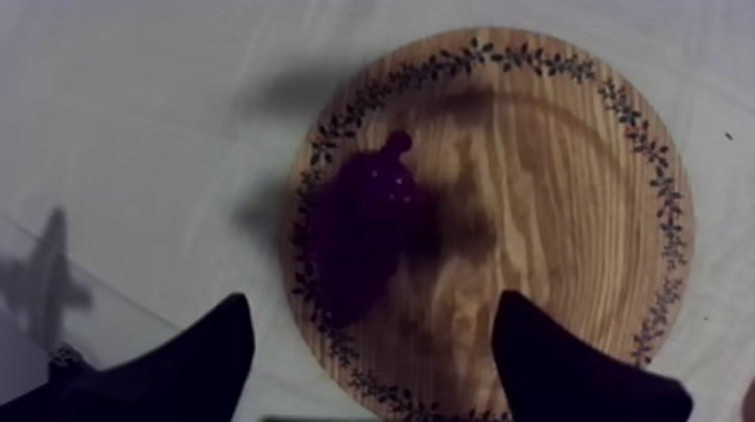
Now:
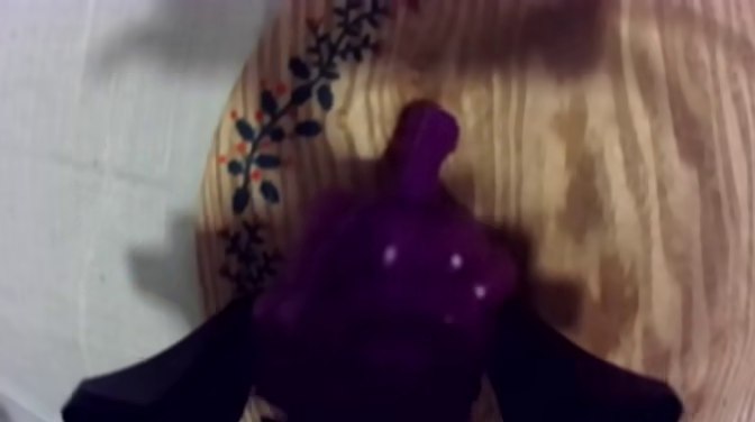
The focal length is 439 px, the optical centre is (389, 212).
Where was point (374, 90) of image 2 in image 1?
[379, 122]
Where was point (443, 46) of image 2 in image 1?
[410, 108]
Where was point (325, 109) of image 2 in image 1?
[358, 127]
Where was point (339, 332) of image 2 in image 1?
[349, 198]
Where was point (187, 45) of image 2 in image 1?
[300, 89]
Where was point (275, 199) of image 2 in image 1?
[330, 162]
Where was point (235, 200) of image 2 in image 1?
[312, 159]
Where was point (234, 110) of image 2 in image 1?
[319, 121]
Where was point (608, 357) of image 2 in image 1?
[481, 269]
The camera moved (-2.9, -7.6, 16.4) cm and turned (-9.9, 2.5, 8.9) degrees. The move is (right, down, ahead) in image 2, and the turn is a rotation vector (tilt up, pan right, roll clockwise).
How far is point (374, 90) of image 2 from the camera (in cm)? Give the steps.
Same point in image 1: (379, 122)
Lens distortion: small
Without the rotation = (379, 122) rotated by (9.9, -2.5, -8.9) degrees = (338, 44)
Shift in y = 44 - 90 = -46 px
Pixels from centre = 44 - 212 = -168 px
Depth = (focal length * move down - pixels from centre * move ahead) / shift = (439 * (-7.6) - (-168) * 16.4) / (-46) = (-3336.4 - (-2755.2)) / (-46) = -581.2 / (-46) = 12.6 cm
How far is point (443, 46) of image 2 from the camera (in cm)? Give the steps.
Same point in image 1: (410, 108)
Lens distortion: too large to triangulate
Estimated depth ≈ 12.1 cm
